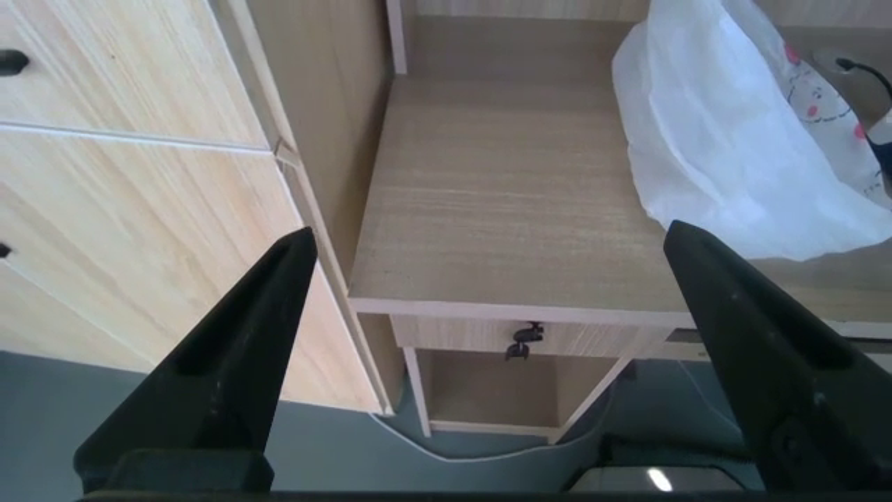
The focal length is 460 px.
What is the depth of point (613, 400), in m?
1.05
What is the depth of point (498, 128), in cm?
52.0
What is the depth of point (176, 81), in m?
0.30
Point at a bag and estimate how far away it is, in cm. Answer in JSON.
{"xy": [754, 161], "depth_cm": 37.5}
